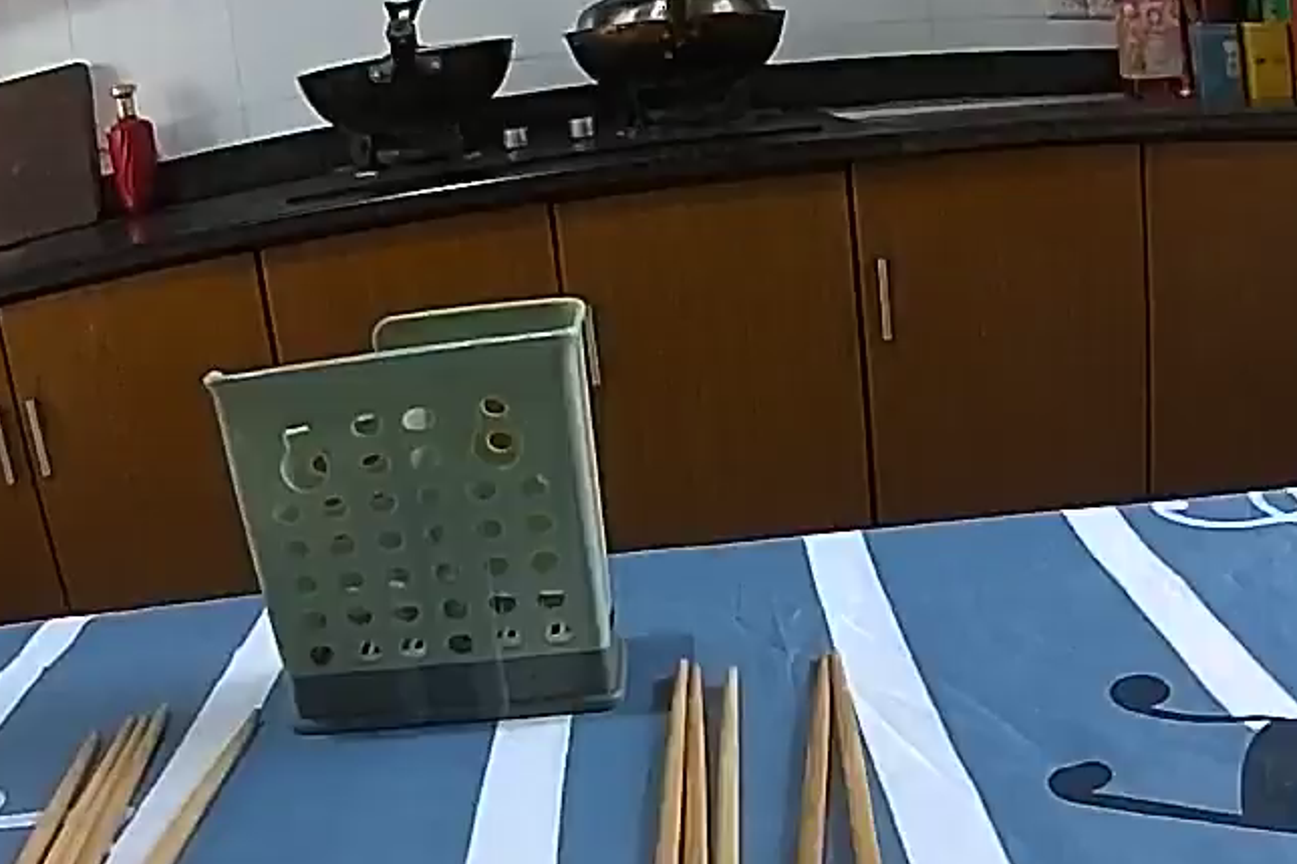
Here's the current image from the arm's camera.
Which way, right or left, should you tell someone standing in front of the camera and facing it to turn so the pale green perforated utensil holder at (417, 492) is straight ahead?
(A) left
(B) right
Answer: B
To get the pale green perforated utensil holder at (417, 492) more centred, should the arm rotate the camera a bit right?
(A) yes
(B) no
Answer: B
